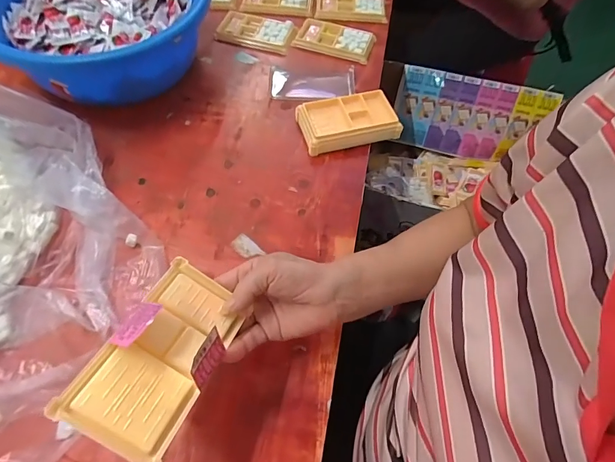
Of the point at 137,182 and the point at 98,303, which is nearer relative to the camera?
the point at 98,303

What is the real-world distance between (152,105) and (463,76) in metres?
0.65

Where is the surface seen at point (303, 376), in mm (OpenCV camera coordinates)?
(-5, 150, 389)

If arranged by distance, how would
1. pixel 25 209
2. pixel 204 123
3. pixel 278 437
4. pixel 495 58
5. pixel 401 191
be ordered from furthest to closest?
pixel 495 58, pixel 401 191, pixel 204 123, pixel 25 209, pixel 278 437

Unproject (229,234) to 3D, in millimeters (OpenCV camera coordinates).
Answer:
(-99, 4, 469)

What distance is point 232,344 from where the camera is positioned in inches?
12.63

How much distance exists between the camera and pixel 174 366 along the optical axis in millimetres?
290

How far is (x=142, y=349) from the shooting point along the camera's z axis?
285mm

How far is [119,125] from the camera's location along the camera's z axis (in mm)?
554

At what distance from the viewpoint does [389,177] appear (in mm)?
827

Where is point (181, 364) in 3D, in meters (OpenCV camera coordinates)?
(-0.098, 0.104, 0.292)

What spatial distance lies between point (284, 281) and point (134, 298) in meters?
0.20

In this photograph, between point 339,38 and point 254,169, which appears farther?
point 339,38

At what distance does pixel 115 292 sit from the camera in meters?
0.43

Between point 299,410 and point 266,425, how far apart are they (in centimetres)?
3.5

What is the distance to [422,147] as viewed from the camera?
0.90 metres

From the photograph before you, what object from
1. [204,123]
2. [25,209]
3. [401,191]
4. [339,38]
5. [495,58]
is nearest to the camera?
[25,209]

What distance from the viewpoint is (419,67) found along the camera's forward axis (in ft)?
2.71

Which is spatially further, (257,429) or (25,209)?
(25,209)

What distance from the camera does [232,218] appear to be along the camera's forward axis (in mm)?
479

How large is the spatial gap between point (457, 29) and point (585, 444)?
102.7 cm

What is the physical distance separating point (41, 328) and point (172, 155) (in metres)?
0.26

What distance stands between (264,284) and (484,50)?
96.3 centimetres
